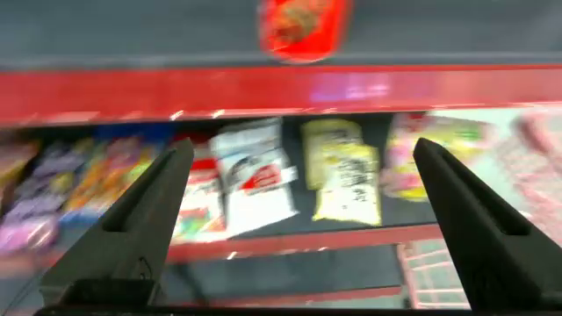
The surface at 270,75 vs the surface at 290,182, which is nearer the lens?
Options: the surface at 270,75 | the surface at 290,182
the surface at 270,75
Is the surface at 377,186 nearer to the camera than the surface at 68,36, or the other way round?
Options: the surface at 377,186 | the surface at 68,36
the surface at 68,36
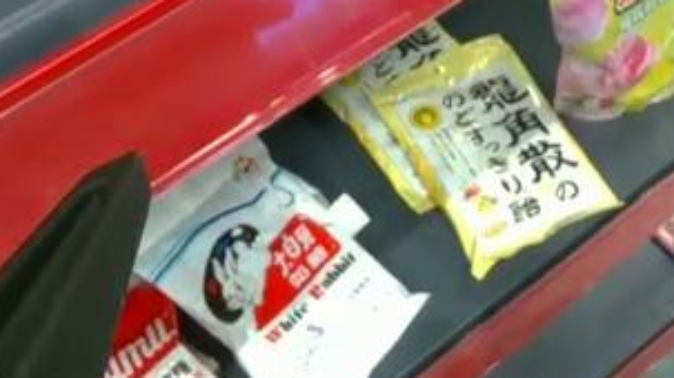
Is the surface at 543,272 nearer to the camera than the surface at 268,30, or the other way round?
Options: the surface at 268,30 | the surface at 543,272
the surface at 268,30
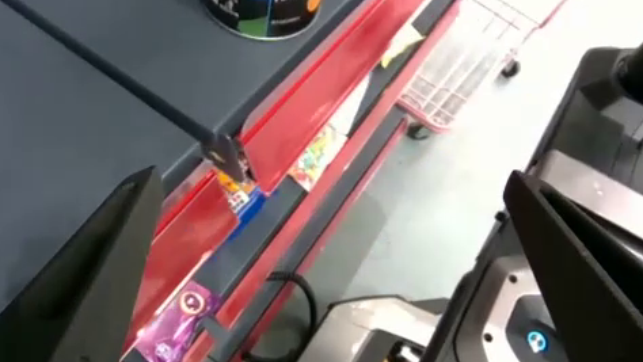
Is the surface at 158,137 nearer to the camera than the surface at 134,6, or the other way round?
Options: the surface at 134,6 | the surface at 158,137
the surface at 158,137
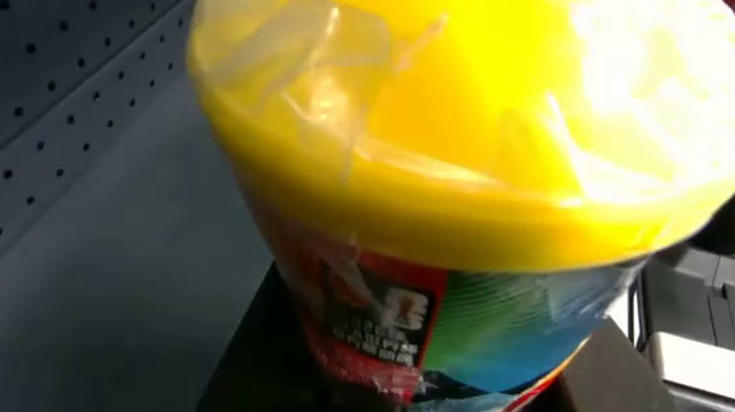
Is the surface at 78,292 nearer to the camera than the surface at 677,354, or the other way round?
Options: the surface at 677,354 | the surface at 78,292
the surface at 78,292
